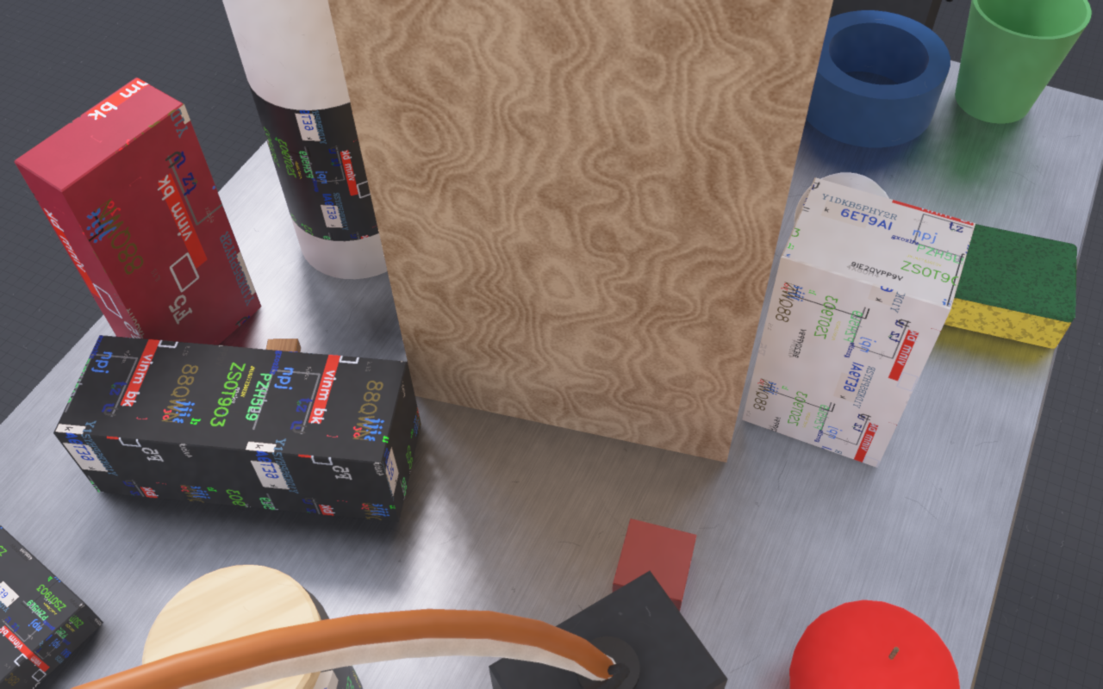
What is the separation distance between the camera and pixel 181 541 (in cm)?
62.2

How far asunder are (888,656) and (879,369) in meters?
0.157

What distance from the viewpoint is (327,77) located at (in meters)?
0.603

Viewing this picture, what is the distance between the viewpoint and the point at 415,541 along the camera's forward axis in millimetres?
619

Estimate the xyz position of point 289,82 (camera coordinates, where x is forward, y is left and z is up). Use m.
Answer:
(0.602, 0.152, 0.152)

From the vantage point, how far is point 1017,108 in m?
0.813

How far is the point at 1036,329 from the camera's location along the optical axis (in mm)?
684

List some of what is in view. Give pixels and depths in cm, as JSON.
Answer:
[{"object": "sponge", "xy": [1016, 287], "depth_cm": 68.2}, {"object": "cup", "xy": [1013, 58], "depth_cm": 76.9}]

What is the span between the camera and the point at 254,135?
5.714 feet

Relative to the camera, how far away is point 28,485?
0.647m

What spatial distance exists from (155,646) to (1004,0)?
751 millimetres

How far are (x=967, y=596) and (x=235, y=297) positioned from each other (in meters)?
0.493

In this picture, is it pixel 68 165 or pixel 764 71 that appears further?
pixel 68 165

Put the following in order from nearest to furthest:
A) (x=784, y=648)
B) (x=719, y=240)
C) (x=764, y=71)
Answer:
(x=764, y=71)
(x=719, y=240)
(x=784, y=648)

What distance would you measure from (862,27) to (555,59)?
487mm

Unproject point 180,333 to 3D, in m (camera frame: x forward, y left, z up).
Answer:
(0.672, 0.239, 0.007)

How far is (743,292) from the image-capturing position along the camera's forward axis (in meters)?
0.519

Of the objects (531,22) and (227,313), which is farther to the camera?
(227,313)
